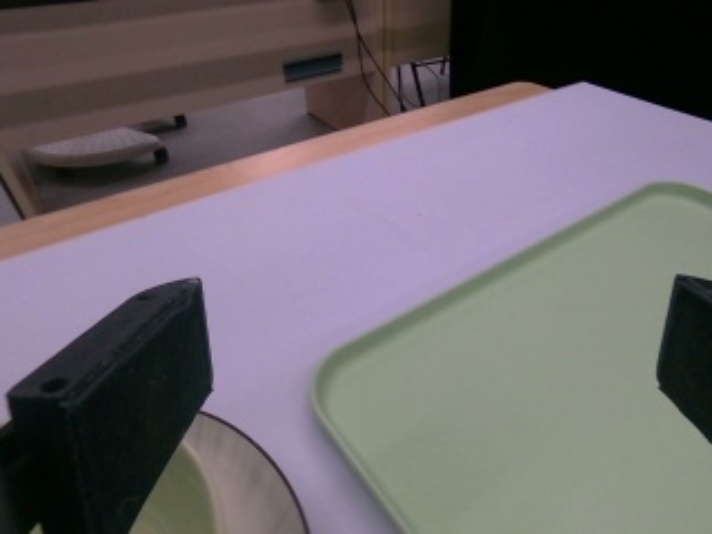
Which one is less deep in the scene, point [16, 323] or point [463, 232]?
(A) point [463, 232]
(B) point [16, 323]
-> (B)
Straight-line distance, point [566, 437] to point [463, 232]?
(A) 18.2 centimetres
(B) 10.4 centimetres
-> (A)
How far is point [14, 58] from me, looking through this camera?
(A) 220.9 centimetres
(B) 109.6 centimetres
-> (B)
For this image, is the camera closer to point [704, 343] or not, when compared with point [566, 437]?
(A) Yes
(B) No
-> (A)
